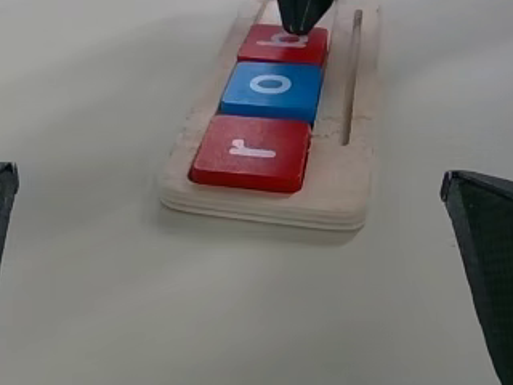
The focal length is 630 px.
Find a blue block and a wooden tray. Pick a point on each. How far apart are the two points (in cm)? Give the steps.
Blue block: pixel (273, 90), depth ≈ 20.2 cm
Wooden tray: pixel (334, 194), depth ≈ 16.5 cm
Difference in the image plane ≈ 3.3 cm
Depth difference = 20.2 − 16.5 = 3.7 cm
Total distance = √(difference in the image plane² + depth difference²) = √(3.3² + 3.7²) = 5.0 cm
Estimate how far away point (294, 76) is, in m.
0.208
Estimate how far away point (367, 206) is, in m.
0.170
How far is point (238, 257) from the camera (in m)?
0.159
